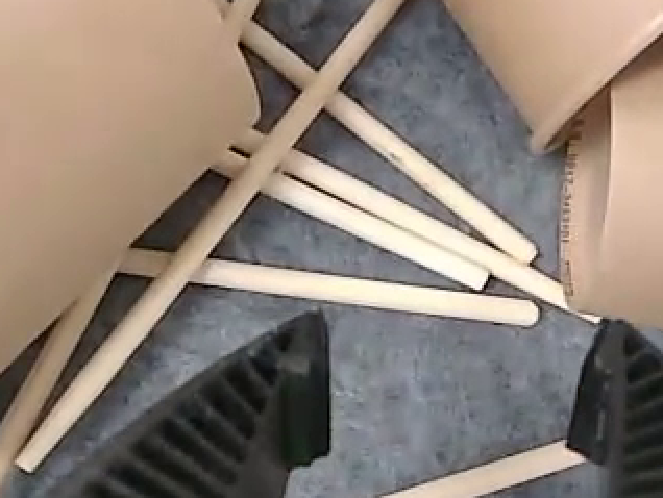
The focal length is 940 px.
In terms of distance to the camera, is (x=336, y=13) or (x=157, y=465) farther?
(x=336, y=13)

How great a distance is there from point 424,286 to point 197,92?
0.071m

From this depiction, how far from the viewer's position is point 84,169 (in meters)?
0.154

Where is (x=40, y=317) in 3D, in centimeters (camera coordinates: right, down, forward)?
(-4.8, 1.1, 16.2)

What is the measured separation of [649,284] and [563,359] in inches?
1.58

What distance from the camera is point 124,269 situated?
0.658 ft

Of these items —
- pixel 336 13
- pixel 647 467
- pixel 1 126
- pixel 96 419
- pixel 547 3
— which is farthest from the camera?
pixel 336 13

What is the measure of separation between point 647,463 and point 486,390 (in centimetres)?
10.2

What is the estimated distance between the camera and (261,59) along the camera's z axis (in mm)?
221

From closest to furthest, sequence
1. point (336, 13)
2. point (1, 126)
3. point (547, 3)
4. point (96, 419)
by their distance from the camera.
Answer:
point (1, 126) < point (547, 3) < point (96, 419) < point (336, 13)

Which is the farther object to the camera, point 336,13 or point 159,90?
point 336,13

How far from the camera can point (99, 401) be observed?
19.5cm

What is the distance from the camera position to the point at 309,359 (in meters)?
0.124

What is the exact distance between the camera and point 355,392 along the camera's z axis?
0.656 ft

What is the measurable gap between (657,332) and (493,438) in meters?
0.045

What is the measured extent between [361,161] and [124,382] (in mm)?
70

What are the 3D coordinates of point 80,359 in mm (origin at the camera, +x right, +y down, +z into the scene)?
(-50, 22, 195)

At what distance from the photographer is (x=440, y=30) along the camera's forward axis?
226mm

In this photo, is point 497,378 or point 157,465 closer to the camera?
point 157,465

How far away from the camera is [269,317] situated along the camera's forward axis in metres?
0.202

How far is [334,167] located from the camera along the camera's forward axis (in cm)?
21.3

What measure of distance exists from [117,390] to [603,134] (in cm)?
11.0

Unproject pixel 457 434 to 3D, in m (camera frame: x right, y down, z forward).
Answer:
(0.027, 0.039, 0.199)
